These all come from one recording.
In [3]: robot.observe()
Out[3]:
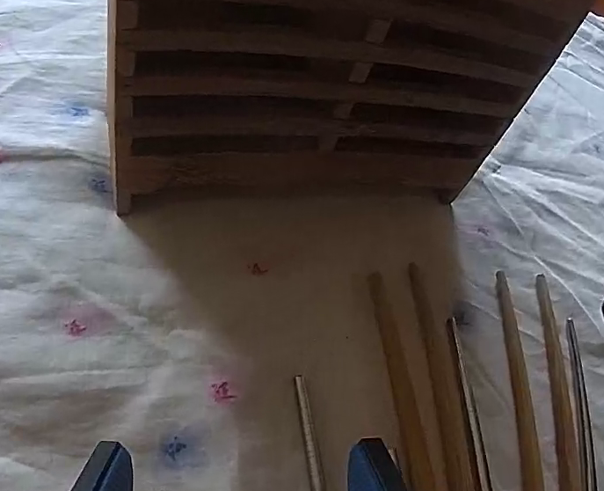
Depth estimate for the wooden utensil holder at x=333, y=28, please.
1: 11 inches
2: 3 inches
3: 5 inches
3
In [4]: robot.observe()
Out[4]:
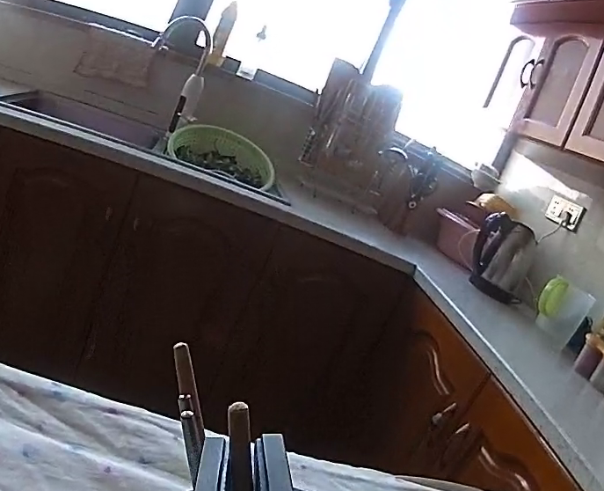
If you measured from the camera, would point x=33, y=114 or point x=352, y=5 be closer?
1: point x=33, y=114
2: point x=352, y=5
1
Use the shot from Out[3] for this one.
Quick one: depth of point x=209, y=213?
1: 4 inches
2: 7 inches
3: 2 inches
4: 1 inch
2
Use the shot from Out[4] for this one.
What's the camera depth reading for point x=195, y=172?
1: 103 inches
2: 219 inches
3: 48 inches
3
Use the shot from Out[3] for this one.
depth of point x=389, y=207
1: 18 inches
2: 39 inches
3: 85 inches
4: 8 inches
4
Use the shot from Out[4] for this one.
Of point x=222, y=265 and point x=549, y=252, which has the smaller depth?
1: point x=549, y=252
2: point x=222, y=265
2
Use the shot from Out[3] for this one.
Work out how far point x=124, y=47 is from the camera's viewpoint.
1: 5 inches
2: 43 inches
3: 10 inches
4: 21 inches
1
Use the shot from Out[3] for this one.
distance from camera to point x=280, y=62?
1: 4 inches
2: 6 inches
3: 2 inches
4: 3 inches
2
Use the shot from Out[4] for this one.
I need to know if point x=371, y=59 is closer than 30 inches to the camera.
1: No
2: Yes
1
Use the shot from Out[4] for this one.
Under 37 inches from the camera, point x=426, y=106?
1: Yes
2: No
2
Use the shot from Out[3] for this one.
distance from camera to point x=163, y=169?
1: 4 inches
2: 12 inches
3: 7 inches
3
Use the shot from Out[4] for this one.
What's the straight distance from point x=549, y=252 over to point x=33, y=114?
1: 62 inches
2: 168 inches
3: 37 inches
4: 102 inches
1
